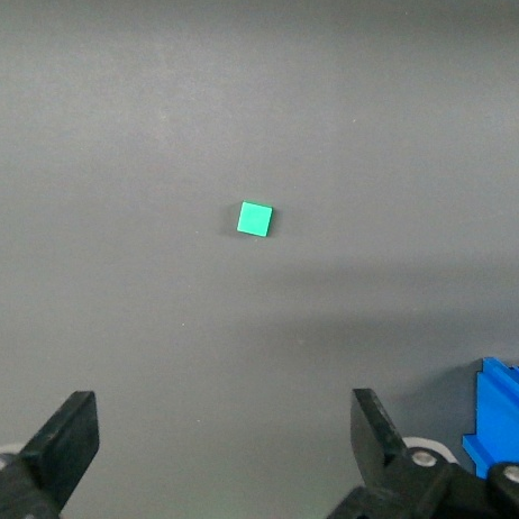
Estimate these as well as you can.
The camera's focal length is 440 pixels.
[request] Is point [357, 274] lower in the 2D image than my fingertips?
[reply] No.
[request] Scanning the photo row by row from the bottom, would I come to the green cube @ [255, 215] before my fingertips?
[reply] No.
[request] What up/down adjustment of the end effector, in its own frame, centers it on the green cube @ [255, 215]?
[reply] The TCP, moving up or down in gripper coordinates to center on the green cube @ [255, 215], needs to go 77 mm up.
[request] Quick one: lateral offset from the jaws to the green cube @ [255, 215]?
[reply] The side-to-side move that centers the gripper on the green cube @ [255, 215] is 13 mm right.
